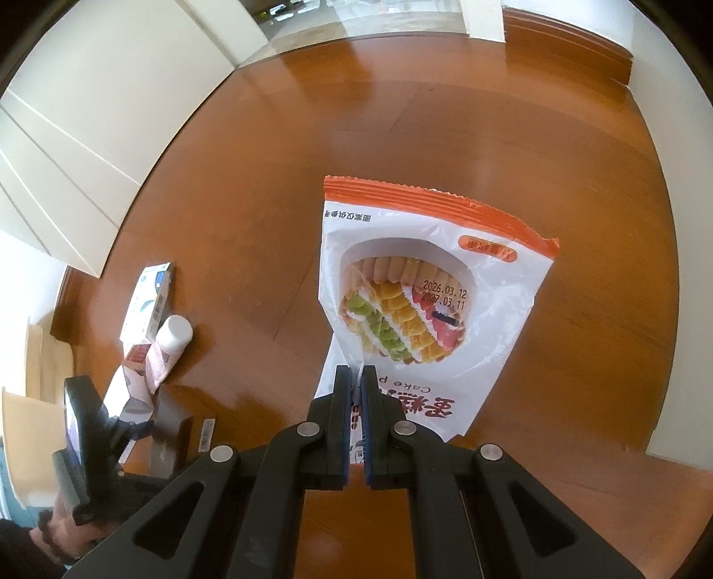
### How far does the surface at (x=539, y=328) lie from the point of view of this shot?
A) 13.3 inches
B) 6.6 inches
B) 6.6 inches

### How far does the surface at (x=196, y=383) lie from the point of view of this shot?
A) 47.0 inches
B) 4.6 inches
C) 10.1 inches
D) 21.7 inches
C) 10.1 inches

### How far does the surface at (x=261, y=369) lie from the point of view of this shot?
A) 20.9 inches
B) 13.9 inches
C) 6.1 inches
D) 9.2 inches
D) 9.2 inches

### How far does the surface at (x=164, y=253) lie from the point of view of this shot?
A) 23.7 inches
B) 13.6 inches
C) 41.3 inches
B) 13.6 inches

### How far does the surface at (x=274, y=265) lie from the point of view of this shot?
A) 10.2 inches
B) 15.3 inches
A) 10.2 inches

